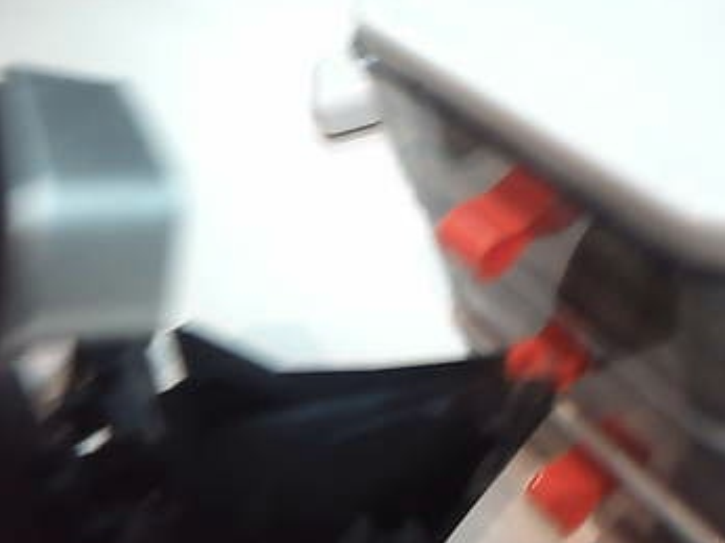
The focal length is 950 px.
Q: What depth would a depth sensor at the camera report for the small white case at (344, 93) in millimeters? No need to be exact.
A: I'd say 466mm.
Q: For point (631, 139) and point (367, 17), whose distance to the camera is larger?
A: The more distant is point (367, 17).
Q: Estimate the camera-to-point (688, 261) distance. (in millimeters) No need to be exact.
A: Roughly 148mm.
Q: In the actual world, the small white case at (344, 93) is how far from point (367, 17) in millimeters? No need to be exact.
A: My estimate is 254mm.
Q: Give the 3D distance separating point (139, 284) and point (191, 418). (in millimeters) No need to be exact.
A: Approximately 66mm.
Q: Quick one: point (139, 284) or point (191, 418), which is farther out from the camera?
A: Point (191, 418) is further away.
